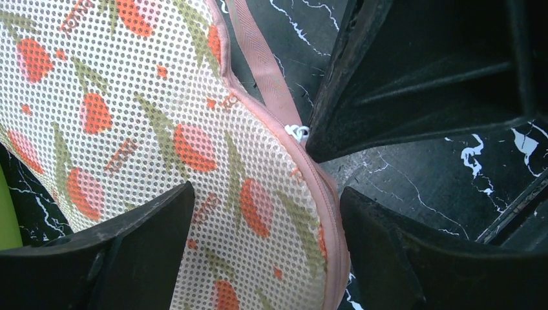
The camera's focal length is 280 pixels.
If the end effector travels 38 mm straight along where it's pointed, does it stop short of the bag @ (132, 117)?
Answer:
no
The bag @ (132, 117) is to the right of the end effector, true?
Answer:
no
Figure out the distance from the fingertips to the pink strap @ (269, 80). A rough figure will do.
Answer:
97 mm
